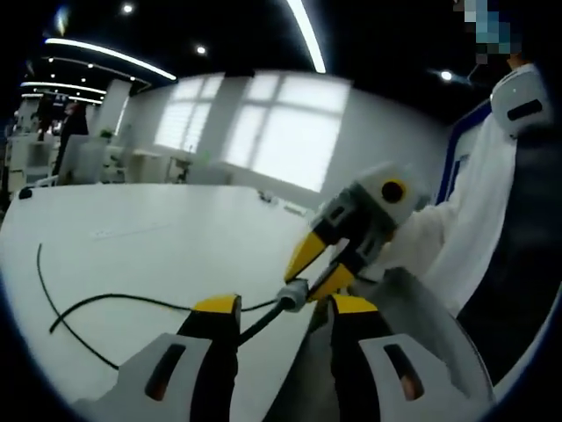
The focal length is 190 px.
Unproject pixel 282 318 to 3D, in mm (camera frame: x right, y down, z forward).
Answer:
(-3, 239, 369)

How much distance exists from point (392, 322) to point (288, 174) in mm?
2460

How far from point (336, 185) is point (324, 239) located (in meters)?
2.33

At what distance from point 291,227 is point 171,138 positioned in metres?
3.54

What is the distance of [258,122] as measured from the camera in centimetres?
259.5

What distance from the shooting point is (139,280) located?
0.30 metres

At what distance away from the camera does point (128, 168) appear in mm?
2205

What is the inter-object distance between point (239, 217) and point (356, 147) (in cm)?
193.6

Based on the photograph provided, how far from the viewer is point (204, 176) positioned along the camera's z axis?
5.207 feet

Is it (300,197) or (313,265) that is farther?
(300,197)

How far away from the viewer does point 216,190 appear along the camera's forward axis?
1467 millimetres

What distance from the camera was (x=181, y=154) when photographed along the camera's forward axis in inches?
122.36

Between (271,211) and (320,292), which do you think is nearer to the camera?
(320,292)

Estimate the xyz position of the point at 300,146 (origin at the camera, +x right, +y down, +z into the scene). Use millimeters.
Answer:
(240, -910, 2457)

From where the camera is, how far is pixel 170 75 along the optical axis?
2580 millimetres

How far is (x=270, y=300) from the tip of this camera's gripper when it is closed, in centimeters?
34.4

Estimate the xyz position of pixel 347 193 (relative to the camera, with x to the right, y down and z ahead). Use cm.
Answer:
(7.3, -2.1, 20.2)

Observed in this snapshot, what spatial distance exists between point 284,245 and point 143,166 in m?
3.04

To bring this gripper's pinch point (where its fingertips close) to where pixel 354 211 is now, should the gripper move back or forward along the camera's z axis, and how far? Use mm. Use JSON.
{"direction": "forward", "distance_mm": 79}

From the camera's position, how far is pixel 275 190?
2.65 meters

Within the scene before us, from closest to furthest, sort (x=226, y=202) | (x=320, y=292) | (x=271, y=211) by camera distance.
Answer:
(x=320, y=292) < (x=226, y=202) < (x=271, y=211)

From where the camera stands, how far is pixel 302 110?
2.38m

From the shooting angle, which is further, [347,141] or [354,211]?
[347,141]

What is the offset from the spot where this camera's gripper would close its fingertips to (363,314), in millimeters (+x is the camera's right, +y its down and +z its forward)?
(38, -5, -36)

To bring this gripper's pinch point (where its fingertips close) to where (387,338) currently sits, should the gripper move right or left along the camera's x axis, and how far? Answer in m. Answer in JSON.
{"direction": "right", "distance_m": 0.040}

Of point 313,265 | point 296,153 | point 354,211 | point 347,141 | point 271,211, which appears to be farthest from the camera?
point 296,153

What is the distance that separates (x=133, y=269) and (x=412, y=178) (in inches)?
21.34
